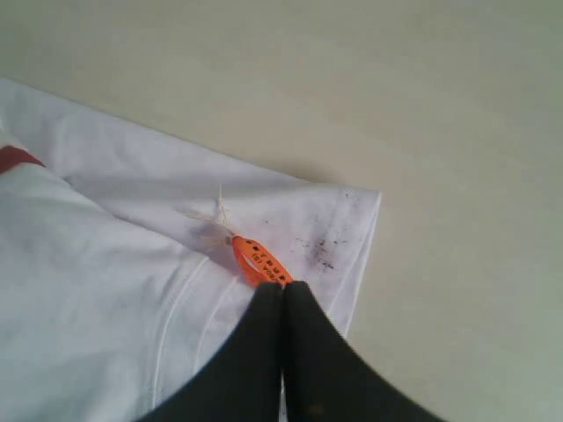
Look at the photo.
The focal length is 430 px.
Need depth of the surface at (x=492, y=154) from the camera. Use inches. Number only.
10.2
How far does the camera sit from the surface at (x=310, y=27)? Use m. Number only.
0.275
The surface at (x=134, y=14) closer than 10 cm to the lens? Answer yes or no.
No
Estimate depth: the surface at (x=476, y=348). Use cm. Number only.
23.4
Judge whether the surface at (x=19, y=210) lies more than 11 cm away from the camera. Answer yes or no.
Yes
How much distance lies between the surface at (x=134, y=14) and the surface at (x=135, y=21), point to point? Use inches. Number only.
0.2
